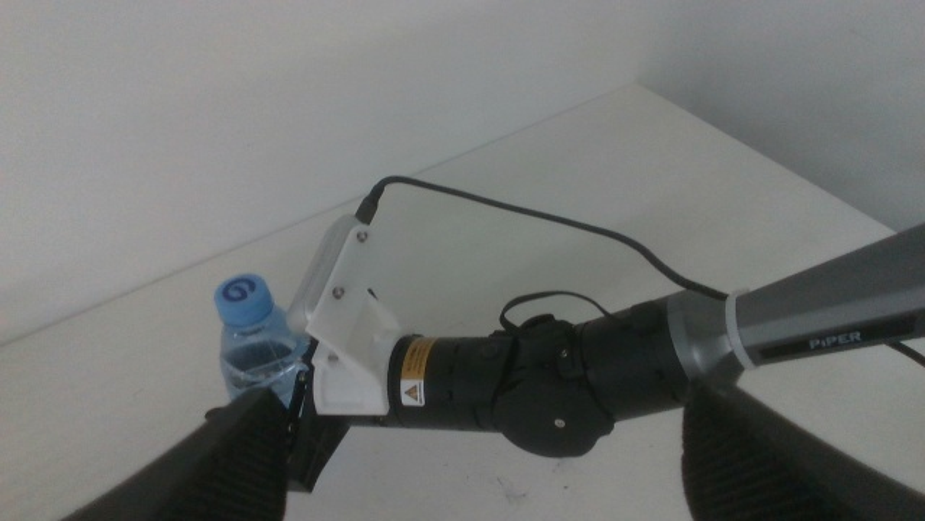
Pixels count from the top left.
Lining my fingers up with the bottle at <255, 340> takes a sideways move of 12.5 centimeters left.
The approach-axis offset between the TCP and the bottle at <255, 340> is 24.1 centimeters.
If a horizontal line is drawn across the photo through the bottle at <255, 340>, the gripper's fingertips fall below it.
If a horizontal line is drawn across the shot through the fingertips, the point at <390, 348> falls above it.
